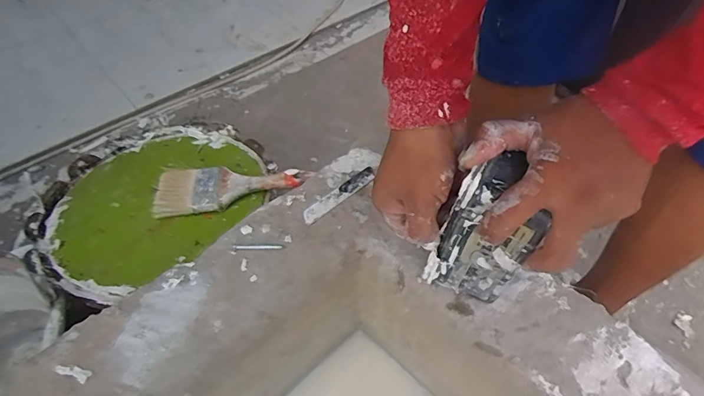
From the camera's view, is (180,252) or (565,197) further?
(180,252)

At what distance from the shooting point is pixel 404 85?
0.300 metres

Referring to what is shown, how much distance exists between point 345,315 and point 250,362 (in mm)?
146

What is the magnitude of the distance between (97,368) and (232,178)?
11.01 inches

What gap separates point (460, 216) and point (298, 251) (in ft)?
0.564

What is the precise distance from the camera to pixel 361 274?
0.479 metres

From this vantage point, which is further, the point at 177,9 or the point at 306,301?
the point at 177,9

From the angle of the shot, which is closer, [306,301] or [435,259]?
[435,259]

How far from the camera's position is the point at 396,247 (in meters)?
0.427

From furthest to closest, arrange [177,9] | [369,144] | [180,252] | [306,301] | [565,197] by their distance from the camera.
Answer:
1. [177,9]
2. [369,144]
3. [180,252]
4. [306,301]
5. [565,197]

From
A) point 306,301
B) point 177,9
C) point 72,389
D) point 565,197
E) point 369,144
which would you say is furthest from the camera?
point 177,9

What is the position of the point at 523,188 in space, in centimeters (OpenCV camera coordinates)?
(11.0, -0.6, 27.7)

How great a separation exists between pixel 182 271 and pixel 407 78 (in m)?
0.272

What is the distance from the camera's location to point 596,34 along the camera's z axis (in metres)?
0.493

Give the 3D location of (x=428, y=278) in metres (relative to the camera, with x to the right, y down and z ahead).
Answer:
(0.068, 0.072, 0.387)

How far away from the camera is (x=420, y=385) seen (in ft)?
1.822

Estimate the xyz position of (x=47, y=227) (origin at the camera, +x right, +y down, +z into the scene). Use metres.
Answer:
(-0.390, 0.038, 0.556)

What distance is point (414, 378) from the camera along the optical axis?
1.839 feet

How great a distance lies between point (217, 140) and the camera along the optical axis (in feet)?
2.172

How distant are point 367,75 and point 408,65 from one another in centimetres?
79.8

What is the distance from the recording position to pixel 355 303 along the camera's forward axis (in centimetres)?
53.0

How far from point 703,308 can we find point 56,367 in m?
0.885

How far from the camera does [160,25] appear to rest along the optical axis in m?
1.325
